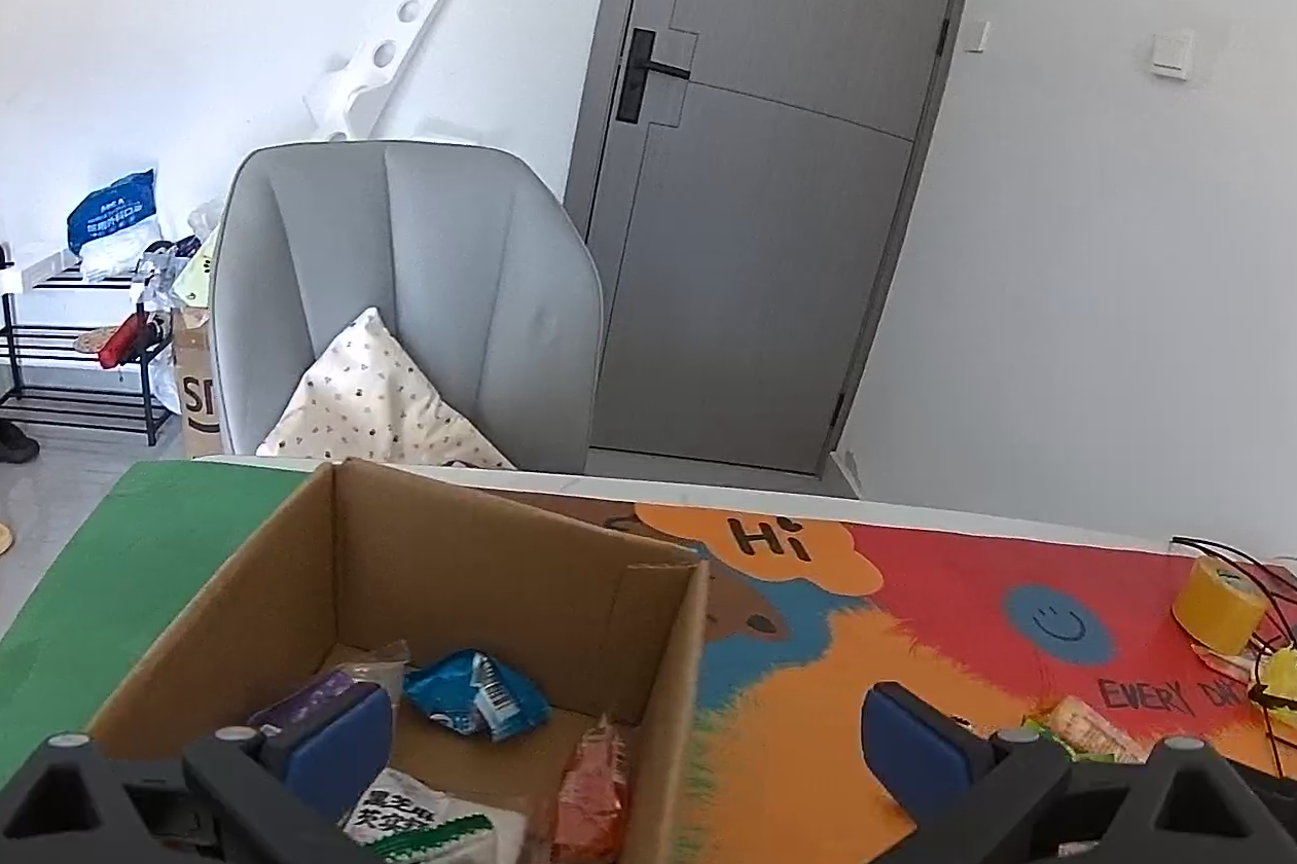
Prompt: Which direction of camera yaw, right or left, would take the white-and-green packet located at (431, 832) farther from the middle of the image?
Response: right

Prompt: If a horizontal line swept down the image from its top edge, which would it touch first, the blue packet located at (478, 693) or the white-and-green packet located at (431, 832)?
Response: the blue packet

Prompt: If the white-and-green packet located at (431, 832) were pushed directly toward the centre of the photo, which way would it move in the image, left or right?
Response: right

